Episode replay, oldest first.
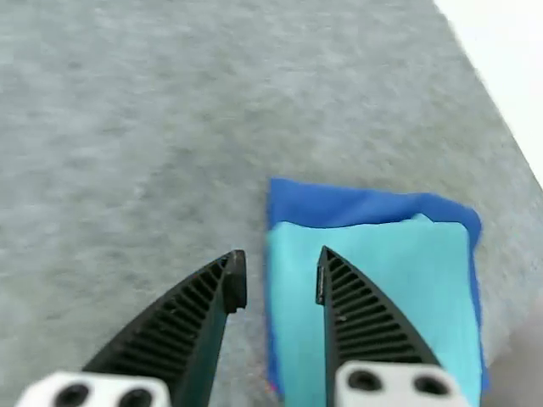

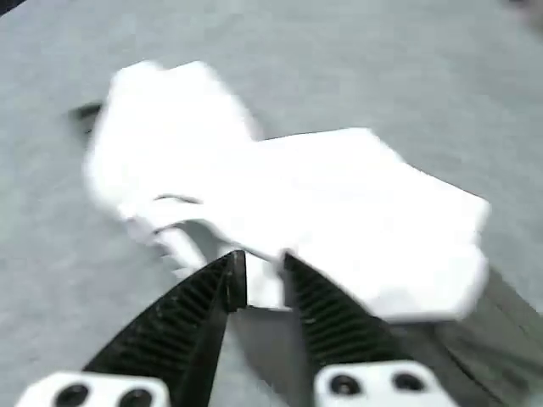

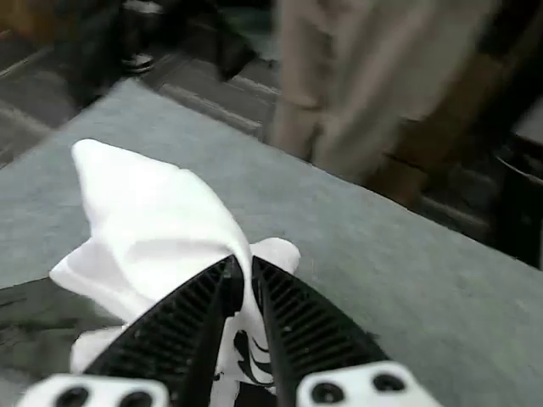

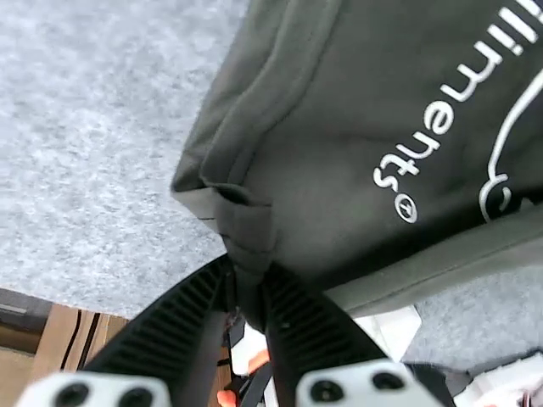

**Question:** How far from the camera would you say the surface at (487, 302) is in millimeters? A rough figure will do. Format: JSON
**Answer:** {"value_mm": 250}

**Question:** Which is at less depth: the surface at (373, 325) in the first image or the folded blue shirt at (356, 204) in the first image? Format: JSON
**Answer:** {"value": "surface at (373, 325) in the first image"}

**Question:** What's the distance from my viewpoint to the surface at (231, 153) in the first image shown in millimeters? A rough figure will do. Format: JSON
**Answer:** {"value_mm": 307}

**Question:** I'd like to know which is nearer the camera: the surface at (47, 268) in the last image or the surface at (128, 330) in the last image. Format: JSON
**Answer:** {"value": "surface at (128, 330) in the last image"}

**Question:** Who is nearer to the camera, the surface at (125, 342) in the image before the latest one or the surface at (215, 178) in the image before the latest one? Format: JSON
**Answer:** {"value": "surface at (125, 342) in the image before the latest one"}

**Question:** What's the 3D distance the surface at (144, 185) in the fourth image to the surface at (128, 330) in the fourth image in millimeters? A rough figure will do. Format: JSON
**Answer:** {"value_mm": 70}

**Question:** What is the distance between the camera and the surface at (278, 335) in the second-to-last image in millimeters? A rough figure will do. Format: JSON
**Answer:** {"value_mm": 94}

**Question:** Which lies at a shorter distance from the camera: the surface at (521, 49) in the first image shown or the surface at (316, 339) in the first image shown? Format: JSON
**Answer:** {"value": "surface at (316, 339) in the first image shown"}

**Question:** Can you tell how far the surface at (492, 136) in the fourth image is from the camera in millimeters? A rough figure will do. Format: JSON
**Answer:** {"value_mm": 151}

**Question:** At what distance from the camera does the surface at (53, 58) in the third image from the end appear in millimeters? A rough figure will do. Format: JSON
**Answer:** {"value_mm": 315}

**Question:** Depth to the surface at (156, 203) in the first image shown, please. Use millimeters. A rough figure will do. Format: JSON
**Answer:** {"value_mm": 277}

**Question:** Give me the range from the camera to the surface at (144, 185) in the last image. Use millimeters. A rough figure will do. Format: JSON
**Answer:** {"value_mm": 149}

